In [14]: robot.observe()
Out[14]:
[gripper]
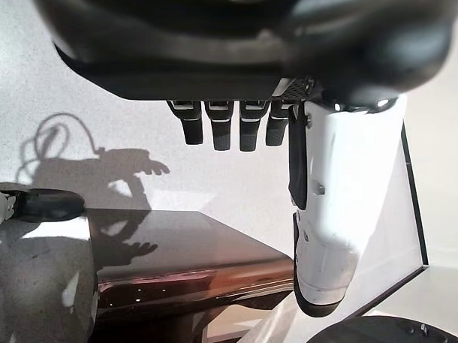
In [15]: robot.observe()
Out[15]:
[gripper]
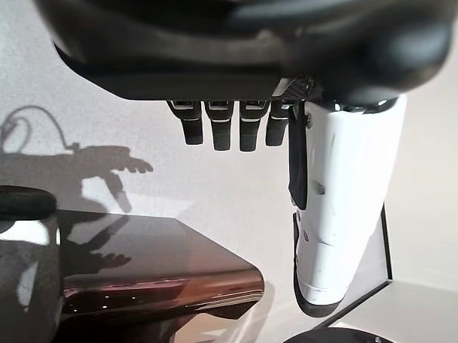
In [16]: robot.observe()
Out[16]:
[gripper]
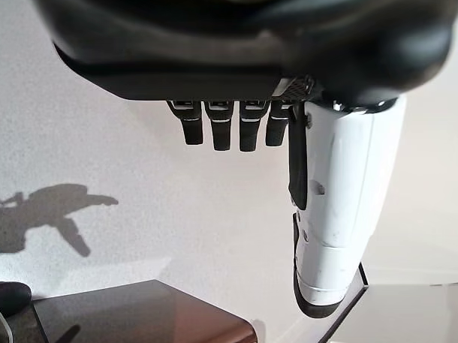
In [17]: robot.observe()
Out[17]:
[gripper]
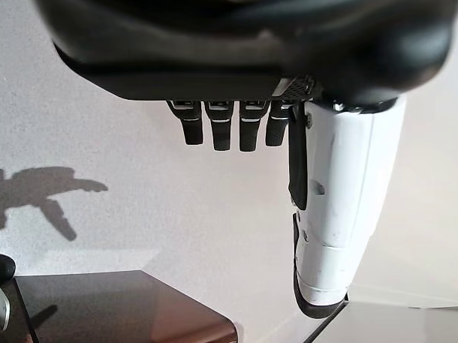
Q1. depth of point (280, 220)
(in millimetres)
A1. 1220 mm

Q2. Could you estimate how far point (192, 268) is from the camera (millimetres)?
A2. 805 mm

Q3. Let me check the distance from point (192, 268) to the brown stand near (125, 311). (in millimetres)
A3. 412 mm

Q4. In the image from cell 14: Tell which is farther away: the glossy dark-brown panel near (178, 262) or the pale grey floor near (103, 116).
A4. The pale grey floor

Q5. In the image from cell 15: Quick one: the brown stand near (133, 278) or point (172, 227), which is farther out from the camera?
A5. Point (172, 227)

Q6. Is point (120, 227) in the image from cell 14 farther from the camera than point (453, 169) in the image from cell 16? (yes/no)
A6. No

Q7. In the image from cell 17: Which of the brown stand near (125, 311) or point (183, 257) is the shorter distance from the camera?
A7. The brown stand near (125, 311)

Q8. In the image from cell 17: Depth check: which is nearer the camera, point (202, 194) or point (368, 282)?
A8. Point (202, 194)

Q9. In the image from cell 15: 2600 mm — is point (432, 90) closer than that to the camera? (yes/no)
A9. Yes

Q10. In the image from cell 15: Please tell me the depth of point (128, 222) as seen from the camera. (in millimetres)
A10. 531 mm

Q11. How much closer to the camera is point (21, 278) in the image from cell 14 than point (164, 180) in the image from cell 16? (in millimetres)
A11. 327 mm

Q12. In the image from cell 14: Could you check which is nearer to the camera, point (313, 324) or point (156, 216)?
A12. Point (156, 216)

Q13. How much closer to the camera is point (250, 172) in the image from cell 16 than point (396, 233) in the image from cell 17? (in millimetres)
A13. 277 mm

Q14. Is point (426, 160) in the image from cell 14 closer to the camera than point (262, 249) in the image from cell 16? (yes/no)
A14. No

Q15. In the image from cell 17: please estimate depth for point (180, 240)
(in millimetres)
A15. 793 mm

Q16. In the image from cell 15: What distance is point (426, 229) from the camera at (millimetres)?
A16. 1290 mm

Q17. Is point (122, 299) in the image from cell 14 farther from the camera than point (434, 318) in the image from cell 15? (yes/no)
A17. No

